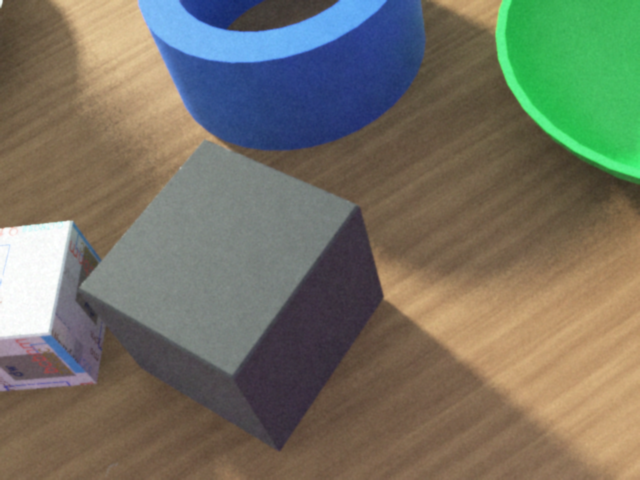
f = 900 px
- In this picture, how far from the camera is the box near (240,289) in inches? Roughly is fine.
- ~10 inches
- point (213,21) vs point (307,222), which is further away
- point (213,21)
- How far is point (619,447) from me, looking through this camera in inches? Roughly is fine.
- ~10 inches
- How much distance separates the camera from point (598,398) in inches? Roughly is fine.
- ~11 inches
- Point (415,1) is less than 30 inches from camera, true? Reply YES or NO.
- YES
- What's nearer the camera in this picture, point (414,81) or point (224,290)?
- point (224,290)
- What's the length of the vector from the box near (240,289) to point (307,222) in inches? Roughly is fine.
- ~1 inch
